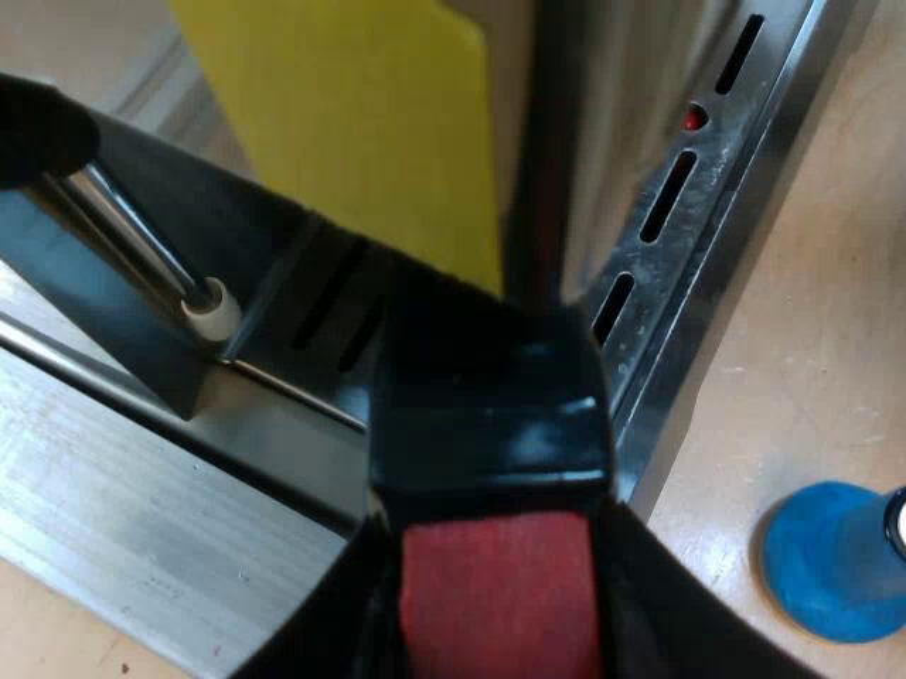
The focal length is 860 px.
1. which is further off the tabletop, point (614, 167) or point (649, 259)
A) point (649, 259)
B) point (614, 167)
B) point (614, 167)
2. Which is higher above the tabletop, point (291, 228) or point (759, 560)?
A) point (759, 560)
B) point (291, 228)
B) point (291, 228)
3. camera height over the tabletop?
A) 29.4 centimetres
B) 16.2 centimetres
A) 29.4 centimetres
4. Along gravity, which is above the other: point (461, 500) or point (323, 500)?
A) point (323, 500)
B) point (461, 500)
B) point (461, 500)
